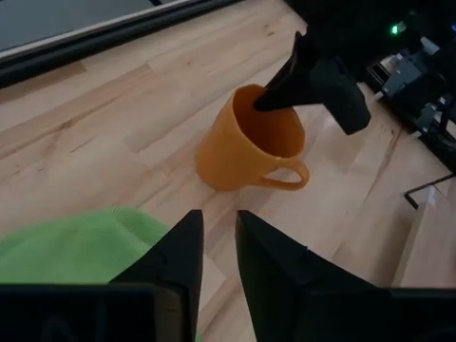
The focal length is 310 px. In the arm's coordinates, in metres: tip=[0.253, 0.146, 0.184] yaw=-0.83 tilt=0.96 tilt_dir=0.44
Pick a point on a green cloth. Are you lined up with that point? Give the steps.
Green cloth: at (76, 250)
Spot straight below the gripper: (116, 306)
Error right in the picture ≈ -0.043 m
Error up in the picture ≈ 0.031 m
Picture right, in the arm's axes = (cos(yaw), sin(yaw)) = (cos(-0.83), sin(-0.83)) = (0.675, -0.738)
Picture up, in the arm's axes = (-sin(yaw), cos(yaw)) = (0.738, 0.675)
Move = error right × picture right + error up × picture up = -0.043 × (0.675, -0.738) + 0.031 × (0.738, 0.675) = (-0.006, 0.053) m
New position = tip + move = (0.253, 0.146) + (-0.006, 0.053) = (0.247, 0.199) m
Length of the move = √((-0.006)² + 0.053²) = 0.053 m
Lined up (within 0.02 m)? 0.053 ≥ 0.02, so no
